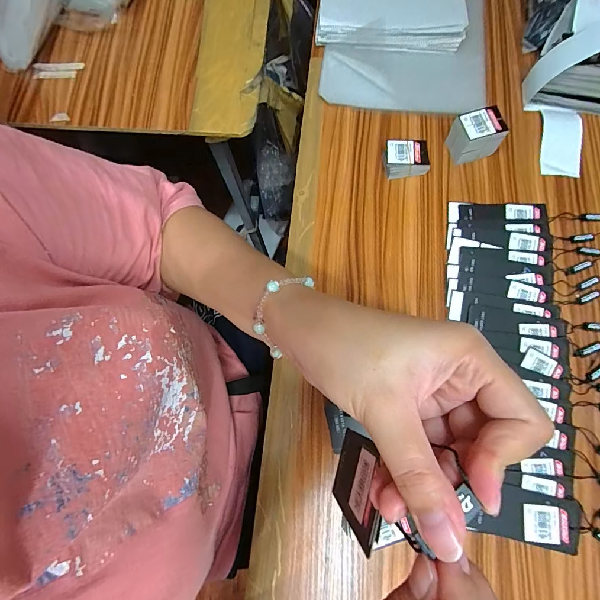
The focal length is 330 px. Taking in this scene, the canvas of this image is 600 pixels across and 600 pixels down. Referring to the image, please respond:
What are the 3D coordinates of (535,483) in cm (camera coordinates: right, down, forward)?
(24.0, 18.6, 33.7)

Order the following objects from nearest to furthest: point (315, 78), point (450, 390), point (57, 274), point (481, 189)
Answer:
point (450, 390) → point (57, 274) → point (481, 189) → point (315, 78)

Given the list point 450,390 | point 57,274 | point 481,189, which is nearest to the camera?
point 450,390

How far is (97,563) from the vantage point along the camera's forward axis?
181 millimetres

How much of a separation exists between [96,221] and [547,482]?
0.471m

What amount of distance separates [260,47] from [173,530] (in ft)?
1.971

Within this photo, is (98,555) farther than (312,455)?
No

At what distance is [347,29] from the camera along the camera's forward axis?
479 millimetres

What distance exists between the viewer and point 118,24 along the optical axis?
510 mm

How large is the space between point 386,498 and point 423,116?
48.7 centimetres

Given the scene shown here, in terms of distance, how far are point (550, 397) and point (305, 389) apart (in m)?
0.265

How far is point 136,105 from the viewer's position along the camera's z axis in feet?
1.580

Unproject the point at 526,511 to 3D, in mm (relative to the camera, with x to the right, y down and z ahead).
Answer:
(228, 212, 332)

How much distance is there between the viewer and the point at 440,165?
446mm

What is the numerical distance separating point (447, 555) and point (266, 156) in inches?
25.27

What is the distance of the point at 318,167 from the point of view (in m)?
0.446

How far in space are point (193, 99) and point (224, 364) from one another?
1.268 feet

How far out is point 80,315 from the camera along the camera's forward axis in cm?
18.8

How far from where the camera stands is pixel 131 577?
191 mm

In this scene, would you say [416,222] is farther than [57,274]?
Yes

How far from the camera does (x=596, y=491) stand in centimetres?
33.7

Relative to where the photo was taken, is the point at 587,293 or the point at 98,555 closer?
the point at 98,555

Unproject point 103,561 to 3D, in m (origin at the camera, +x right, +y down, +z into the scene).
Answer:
(-0.109, 0.144, 0.183)
